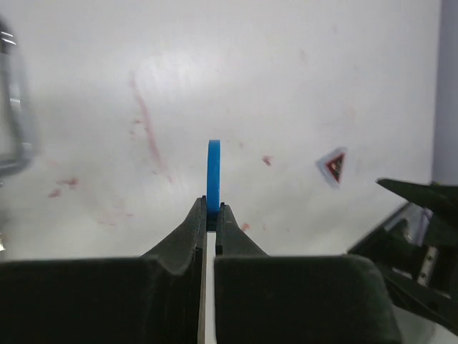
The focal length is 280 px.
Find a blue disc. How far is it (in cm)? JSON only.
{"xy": [213, 164], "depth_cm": 13.1}
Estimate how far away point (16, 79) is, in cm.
20.0
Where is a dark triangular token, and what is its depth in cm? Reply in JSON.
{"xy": [334, 165], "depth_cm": 44.8}
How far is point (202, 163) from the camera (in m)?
0.313
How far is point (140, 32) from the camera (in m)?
0.252
